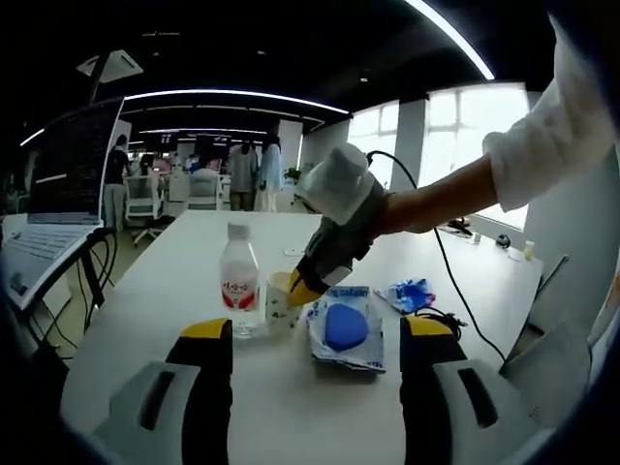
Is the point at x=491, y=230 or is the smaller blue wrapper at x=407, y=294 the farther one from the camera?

the point at x=491, y=230

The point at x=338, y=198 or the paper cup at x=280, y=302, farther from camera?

the paper cup at x=280, y=302

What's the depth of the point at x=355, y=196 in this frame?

7.3 inches

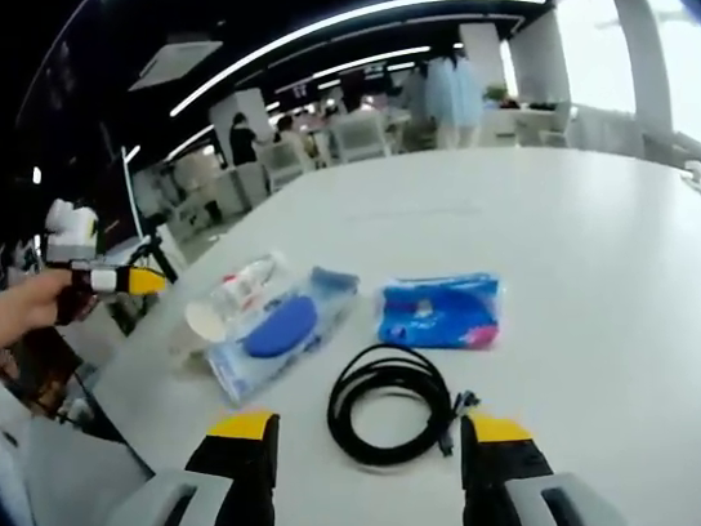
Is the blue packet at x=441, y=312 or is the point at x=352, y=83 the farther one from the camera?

the point at x=352, y=83

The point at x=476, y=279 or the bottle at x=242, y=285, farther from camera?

the bottle at x=242, y=285

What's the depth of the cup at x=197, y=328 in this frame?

11.5 inches

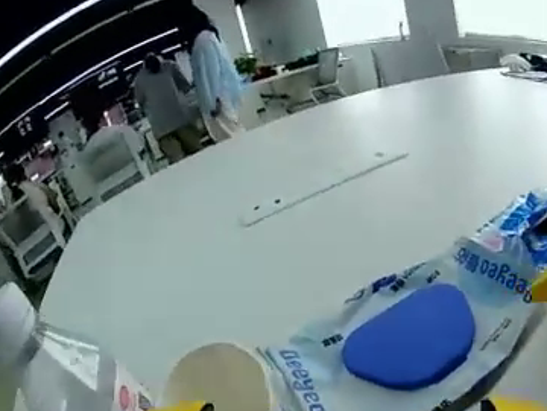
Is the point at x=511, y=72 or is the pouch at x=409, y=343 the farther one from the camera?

the point at x=511, y=72

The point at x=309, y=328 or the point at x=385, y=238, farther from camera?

the point at x=385, y=238

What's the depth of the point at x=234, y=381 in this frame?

6.7 inches

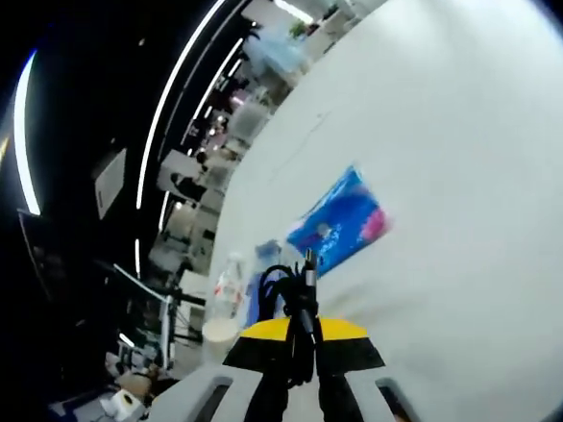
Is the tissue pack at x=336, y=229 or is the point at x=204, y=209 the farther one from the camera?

the point at x=204, y=209

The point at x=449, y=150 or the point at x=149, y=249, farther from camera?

the point at x=149, y=249

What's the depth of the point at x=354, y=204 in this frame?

8.5 inches

